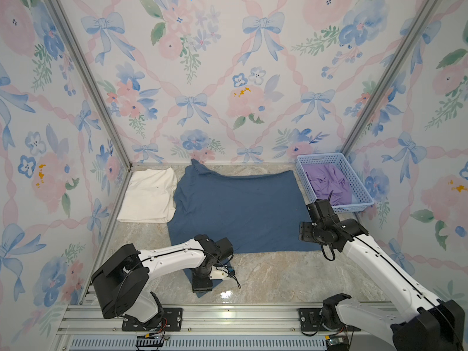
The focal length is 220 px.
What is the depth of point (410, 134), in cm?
79.3
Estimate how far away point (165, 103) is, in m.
0.99
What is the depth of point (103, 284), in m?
0.45
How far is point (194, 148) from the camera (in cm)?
118.5
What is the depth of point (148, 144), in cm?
116.7
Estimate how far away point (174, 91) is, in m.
0.94
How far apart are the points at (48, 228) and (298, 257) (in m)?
0.90
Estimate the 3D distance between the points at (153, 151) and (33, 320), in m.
0.83
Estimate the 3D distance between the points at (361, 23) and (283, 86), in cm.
31.2
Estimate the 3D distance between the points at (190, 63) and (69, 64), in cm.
43.8
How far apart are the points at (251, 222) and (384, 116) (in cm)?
72.2
